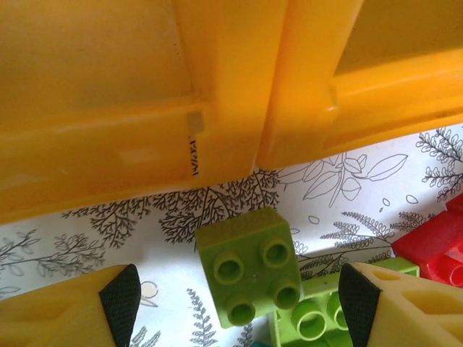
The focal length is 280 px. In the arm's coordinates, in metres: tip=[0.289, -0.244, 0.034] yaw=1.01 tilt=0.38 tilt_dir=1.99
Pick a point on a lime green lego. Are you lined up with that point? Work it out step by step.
Lime green lego: pixel (247, 249)
Going straight down, the gripper lands at: (239, 276)
Error right in the image: about 0.003 m
Error up in the image: about 0.009 m
Image right, in the arm's axes = (cos(yaw), sin(yaw)) = (cos(1.01), sin(1.01)) = (0.532, 0.847)
Image up, in the arm's axes = (-sin(yaw), cos(yaw)) = (-0.847, 0.532)
Move = error right * image right + error up * image up = 0.003 * (0.532, 0.847) + 0.009 * (-0.847, 0.532) = (-0.006, 0.007) m
New position = tip + move = (0.289, -0.244) + (-0.006, 0.007) = (0.283, -0.237) m
Length of the move = sqrt((-0.006)^2 + 0.007^2) = 0.009 m
Lined up (within 0.02 m)? 0.009 < 0.02, so yes
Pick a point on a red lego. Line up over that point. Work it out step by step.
Red lego: pixel (432, 246)
Going straight down, the gripper lands at: (239, 276)
Error right in the image: about 0.083 m
Error up in the image: about 0.000 m
Image right, in the arm's axes = (cos(yaw), sin(yaw)) = (cos(1.01), sin(1.01)) = (0.532, 0.847)
Image up, in the arm's axes = (-sin(yaw), cos(yaw)) = (-0.847, 0.532)
Move = error right * image right + error up * image up = 0.083 * (0.532, 0.847) + 0.000 * (-0.847, 0.532) = (0.044, 0.070) m
New position = tip + move = (0.289, -0.244) + (0.044, 0.070) = (0.333, -0.174) m
Length of the move = sqrt(0.044^2 + 0.070^2) = 0.083 m
Lined up before the move (within 0.02 m)? 0.083 >= 0.02, so no
